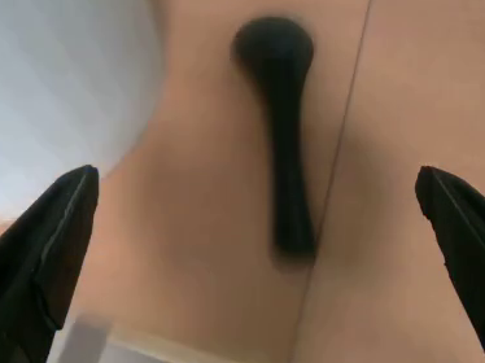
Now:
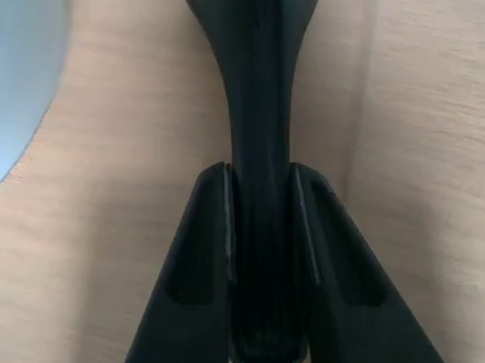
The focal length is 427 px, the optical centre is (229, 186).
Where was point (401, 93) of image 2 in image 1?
[370, 121]
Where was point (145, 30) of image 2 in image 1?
[210, 74]
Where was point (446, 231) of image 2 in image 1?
[391, 206]
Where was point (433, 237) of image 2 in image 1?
[383, 209]
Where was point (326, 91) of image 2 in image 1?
[322, 117]
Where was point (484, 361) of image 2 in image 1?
[407, 280]
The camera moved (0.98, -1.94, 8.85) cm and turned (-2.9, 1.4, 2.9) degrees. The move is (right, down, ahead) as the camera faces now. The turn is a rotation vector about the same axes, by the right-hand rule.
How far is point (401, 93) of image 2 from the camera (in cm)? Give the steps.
Same point in image 1: (370, 121)
Lens distortion: small
Without the rotation = (370, 121) rotated by (2.9, -1.4, -2.9) degrees = (356, 92)
Shift in x = 356 - 401 = -45 px
Pixels from centre = 356 - 229 = 127 px
Depth = (focal length * move right - pixels from centre * move ahead) / shift = (427 * 0.98 - 127 * 8.85) / (-45) = (418.46 - 1123.95) / (-45) = -705.49 / (-45) = 15.7 cm
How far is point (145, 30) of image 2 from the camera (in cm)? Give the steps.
Same point in image 1: (210, 74)
Lens distortion: small
Without the rotation = (210, 74) rotated by (2.9, -1.4, -2.9) degrees = (193, 52)
Shift in x = 193 - 145 = 48 px
Pixels from centre = 193 - 229 = -36 px
Depth = (focal length * move right - pixels from centre * move ahead) / shift = (427 * 0.98 - (-36) * 8.85) / 48 = (418.46 - (-318.6)) / 48 = 737.06 / 48 = 15.4 cm
